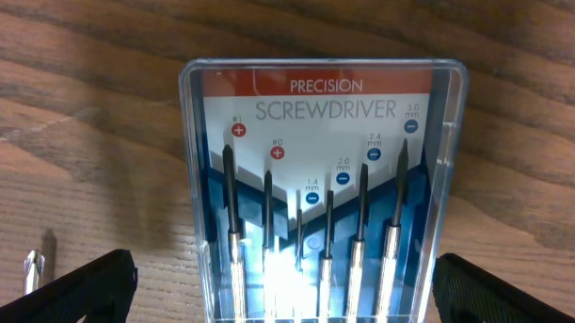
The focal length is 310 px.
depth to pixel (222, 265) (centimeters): 9.8
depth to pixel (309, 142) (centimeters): 9.1
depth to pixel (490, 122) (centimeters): 9.6
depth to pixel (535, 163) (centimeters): 10.1
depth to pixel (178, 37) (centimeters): 8.5
